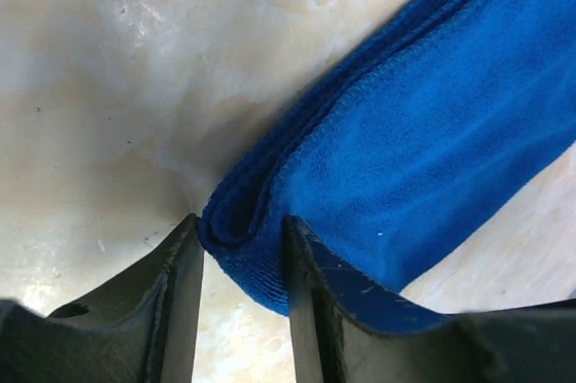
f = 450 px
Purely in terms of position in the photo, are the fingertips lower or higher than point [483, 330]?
higher

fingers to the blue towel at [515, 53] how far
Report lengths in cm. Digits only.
13.2

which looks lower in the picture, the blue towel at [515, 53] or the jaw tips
the jaw tips

